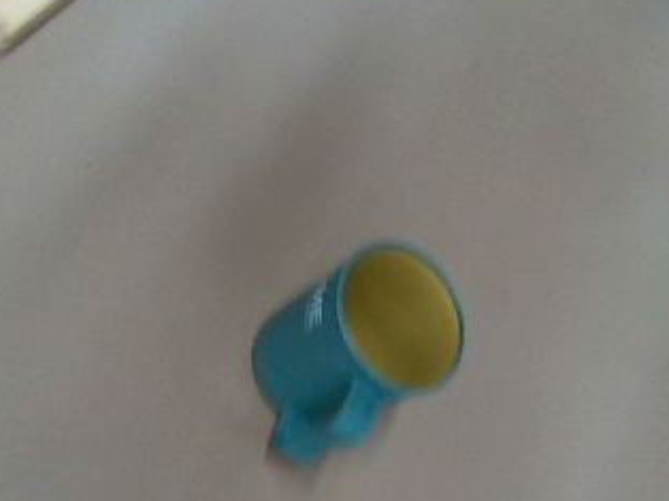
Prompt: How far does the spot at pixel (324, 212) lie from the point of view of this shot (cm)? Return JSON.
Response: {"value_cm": 54.3}

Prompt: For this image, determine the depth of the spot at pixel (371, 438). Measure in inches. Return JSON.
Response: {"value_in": 19.3}

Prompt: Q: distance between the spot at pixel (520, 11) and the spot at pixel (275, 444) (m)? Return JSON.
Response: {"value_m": 0.495}

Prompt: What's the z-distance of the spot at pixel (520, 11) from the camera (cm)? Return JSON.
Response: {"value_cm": 77.1}

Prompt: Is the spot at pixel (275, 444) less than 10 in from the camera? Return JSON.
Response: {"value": false}

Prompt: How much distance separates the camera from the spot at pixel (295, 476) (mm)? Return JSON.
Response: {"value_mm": 451}

